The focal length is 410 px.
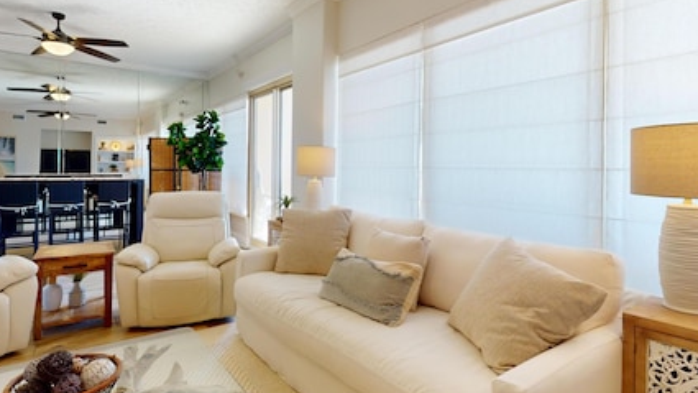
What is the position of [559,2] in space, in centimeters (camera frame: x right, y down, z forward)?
(112, -104, 231)

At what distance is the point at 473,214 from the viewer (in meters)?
2.76

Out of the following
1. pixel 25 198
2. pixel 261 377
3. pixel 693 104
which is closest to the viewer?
pixel 693 104

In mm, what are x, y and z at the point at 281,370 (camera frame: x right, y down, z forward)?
(-401, 1024, 2386)

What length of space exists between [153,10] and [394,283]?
4.08m

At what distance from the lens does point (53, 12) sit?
172 inches

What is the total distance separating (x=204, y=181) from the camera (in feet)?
20.8

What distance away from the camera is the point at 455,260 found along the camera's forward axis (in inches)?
87.5

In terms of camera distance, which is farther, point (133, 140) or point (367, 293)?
point (133, 140)

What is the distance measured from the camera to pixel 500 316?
1.64m

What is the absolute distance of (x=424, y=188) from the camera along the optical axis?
3143mm

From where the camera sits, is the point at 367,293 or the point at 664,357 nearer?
the point at 664,357

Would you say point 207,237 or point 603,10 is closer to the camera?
point 603,10

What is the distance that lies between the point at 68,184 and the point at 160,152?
1703mm

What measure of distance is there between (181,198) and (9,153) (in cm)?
497

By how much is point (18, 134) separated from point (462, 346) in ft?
25.8

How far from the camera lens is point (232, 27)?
4900mm

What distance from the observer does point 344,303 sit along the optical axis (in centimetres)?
217

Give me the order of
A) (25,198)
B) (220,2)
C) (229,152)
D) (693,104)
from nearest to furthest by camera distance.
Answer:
1. (693,104)
2. (220,2)
3. (25,198)
4. (229,152)

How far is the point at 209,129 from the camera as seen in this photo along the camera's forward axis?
598 centimetres

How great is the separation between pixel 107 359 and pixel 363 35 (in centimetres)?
320

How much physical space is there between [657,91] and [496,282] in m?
1.15

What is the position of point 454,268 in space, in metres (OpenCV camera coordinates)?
(0.55, 0.39, 2.21)
